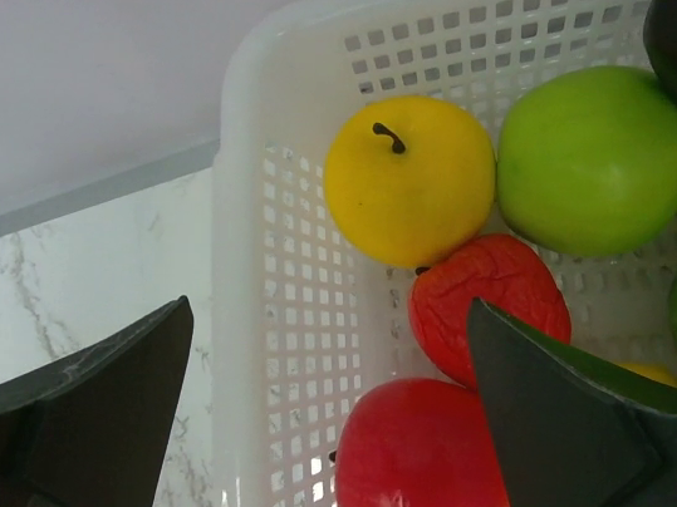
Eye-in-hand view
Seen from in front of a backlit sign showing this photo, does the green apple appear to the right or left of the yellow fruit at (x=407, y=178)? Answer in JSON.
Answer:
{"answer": "right"}
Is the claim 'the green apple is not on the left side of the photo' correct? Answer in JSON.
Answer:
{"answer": "yes"}
